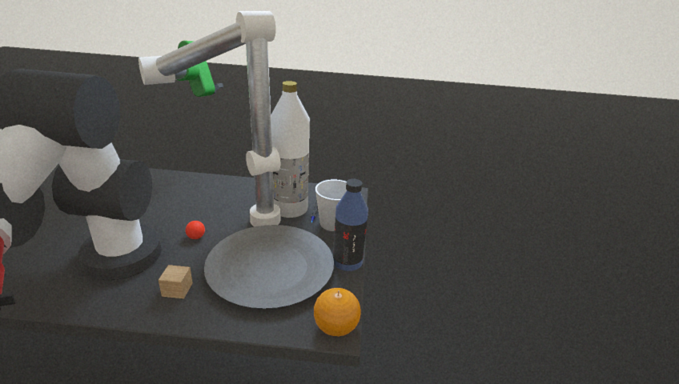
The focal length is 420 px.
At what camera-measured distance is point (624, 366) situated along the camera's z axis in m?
1.572

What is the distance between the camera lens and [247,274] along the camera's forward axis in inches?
31.86

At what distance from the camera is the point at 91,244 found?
0.813 meters

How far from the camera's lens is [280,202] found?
0.980 metres

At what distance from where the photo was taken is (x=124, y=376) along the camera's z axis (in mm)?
1415

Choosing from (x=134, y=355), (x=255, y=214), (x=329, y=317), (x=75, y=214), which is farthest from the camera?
(x=134, y=355)

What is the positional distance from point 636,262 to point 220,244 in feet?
7.184

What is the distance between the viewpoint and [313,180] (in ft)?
8.839

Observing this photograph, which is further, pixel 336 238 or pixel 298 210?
pixel 298 210

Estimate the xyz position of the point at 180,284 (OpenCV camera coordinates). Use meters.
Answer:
(-0.279, 0.163, 0.733)

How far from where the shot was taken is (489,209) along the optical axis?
8.231ft

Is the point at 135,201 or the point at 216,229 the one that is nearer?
the point at 135,201

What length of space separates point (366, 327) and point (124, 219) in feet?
3.775

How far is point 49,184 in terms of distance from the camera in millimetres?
1064

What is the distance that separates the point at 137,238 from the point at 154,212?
0.610 feet

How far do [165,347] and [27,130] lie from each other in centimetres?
115.7

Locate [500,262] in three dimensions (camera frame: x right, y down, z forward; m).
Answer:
(0.800, 0.351, 2.068)
